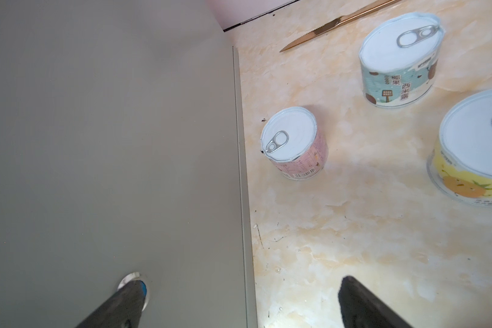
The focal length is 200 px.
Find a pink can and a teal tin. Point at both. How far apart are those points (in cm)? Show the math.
Pink can: pixel (294, 145), depth ≈ 24.9 cm
Teal tin: pixel (400, 48), depth ≈ 22.0 cm
Gap in the image plane ≈ 14.4 cm
Depth gap = 24.9 - 22.0 = 2.9 cm
Total distance = √(gap in the image plane² + depth gap²) = √(14.4² + 2.9²) = 14.7 cm
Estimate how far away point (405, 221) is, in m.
0.211
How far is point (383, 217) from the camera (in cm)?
22.3
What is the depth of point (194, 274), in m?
0.195
